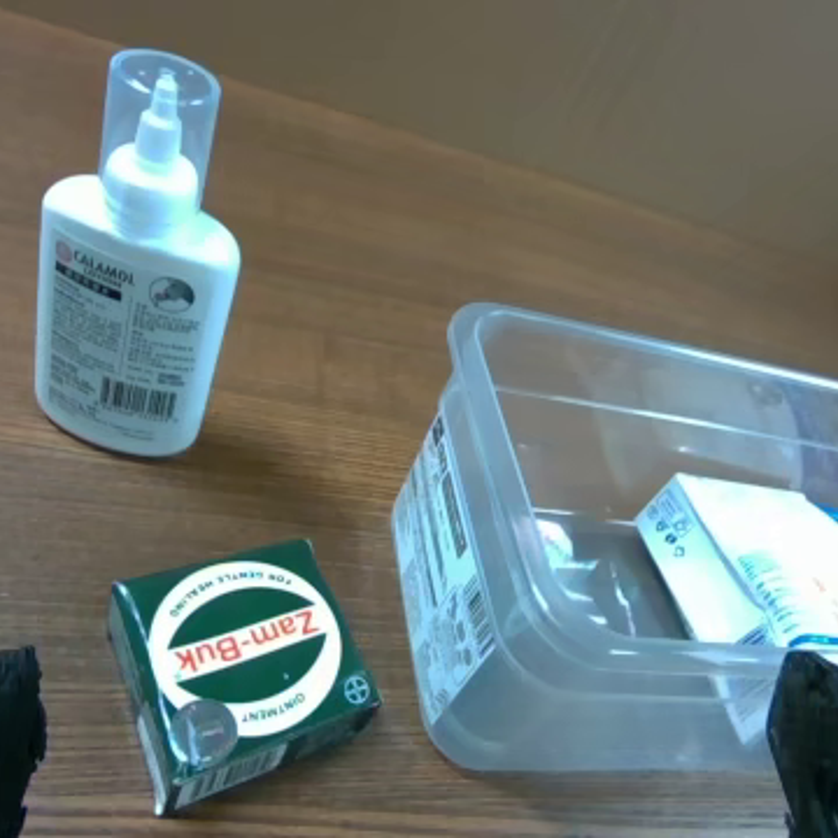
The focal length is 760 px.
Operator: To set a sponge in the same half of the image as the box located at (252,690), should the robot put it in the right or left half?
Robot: left
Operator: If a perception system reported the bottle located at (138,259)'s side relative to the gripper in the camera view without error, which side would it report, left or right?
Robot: left
